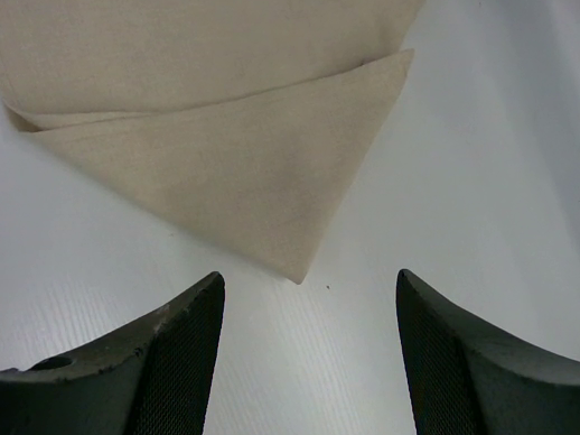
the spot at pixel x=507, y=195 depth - 440 millimetres
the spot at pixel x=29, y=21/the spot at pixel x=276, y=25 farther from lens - the spot at pixel x=276, y=25
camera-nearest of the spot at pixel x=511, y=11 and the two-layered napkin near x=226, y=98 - the two-layered napkin near x=226, y=98
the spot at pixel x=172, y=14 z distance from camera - 362 millimetres
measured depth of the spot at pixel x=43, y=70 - 331 millimetres
